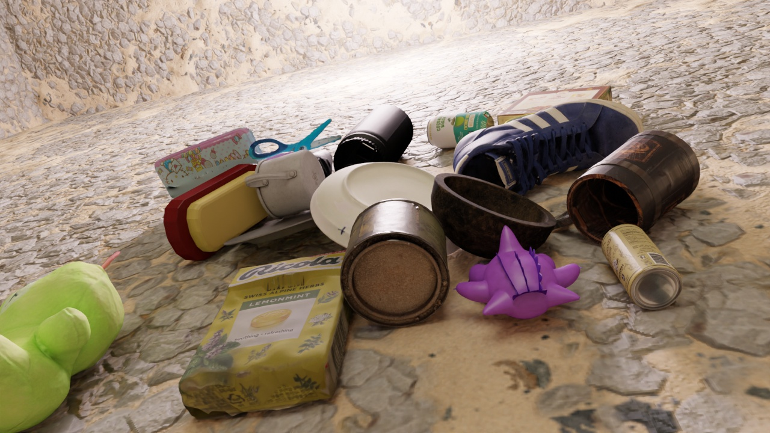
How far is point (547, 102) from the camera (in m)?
0.878
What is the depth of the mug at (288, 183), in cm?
73.7
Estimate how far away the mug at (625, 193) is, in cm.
54.4
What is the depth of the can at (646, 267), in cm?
44.4
